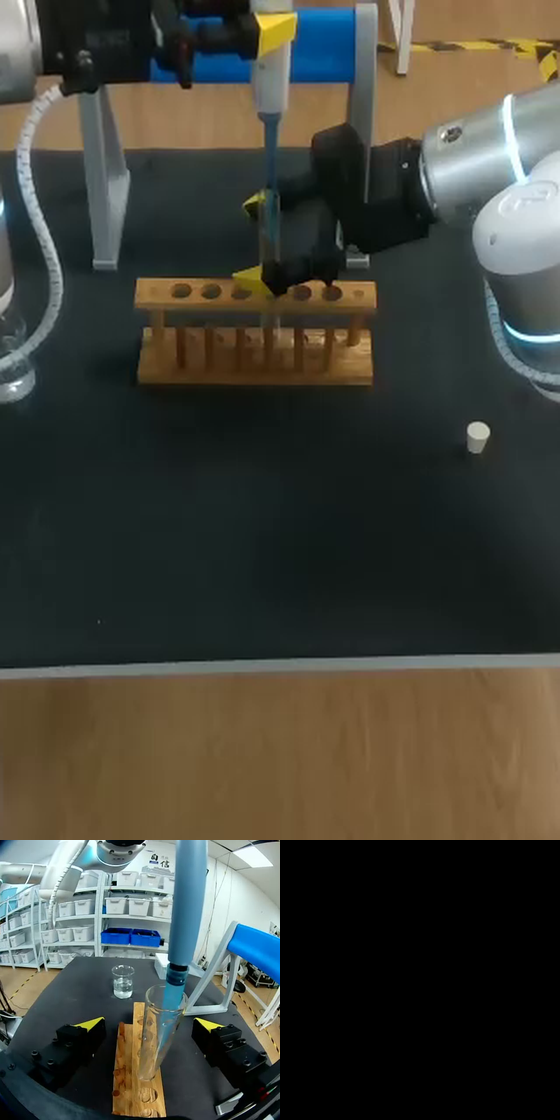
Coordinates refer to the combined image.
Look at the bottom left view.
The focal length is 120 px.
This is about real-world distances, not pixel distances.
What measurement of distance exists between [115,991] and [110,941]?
1.445 meters

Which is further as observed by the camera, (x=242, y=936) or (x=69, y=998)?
(x=69, y=998)

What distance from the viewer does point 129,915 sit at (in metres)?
1.478

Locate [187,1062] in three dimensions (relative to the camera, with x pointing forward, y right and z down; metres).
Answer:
(0.197, 0.093, 0.171)

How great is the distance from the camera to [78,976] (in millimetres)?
457

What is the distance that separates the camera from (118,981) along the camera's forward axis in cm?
33.8

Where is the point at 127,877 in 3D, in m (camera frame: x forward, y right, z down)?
(1.207, -0.201, -1.345)

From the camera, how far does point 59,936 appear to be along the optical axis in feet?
5.337

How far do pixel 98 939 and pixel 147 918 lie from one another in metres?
0.761

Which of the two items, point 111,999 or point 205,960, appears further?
point 205,960

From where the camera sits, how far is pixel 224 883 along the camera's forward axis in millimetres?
1499

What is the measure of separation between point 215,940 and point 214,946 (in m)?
0.123

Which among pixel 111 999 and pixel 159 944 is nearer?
pixel 111 999

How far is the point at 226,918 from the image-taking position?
193.1 cm

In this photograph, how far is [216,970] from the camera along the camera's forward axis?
0.247 metres

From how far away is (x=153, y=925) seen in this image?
209.8 centimetres

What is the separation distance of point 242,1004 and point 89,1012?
2.233 m
